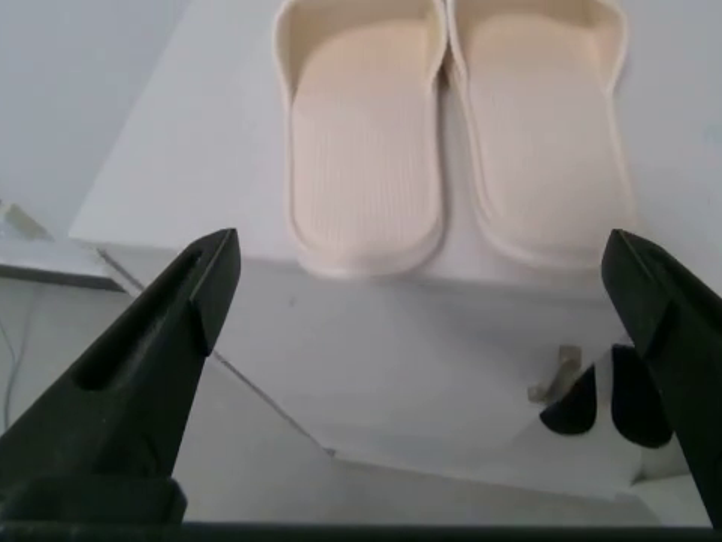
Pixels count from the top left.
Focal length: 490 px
Question: Is the spot at pixel (106, 438) set back farther from the camera than the spot at pixel (125, 258)? (yes/no)
Answer: no

Question: Is the spot at pixel (63, 456) farther from the camera than the spot at pixel (221, 502)? (yes/no)
Answer: no

Question: depth of the spot at pixel (263, 453)
In m, please.
Answer: 0.881

Question: Estimate depth: the spot at pixel (352, 517). In m, please.
Answer: 0.811

